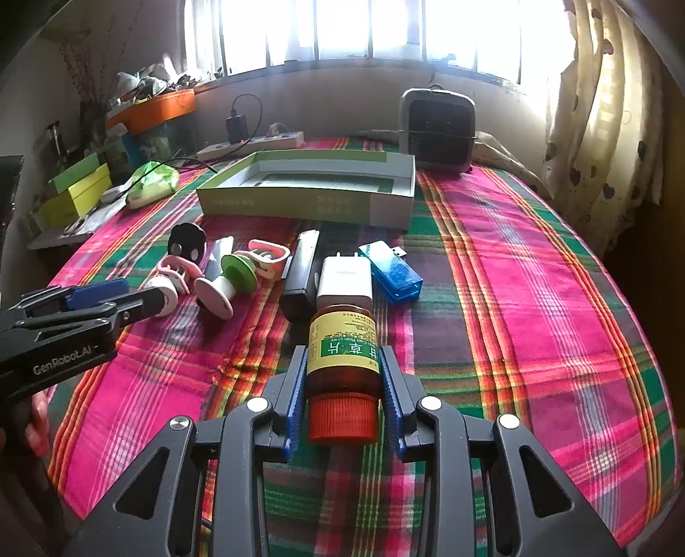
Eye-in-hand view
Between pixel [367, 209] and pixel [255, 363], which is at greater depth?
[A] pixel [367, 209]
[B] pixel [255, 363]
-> [A] pixel [367, 209]
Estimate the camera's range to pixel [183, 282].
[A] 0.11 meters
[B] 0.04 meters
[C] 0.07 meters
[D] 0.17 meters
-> [D] 0.17 meters
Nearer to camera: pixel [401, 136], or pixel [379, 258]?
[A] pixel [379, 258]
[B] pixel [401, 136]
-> [A] pixel [379, 258]
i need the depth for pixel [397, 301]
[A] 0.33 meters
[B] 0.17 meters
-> [B] 0.17 meters
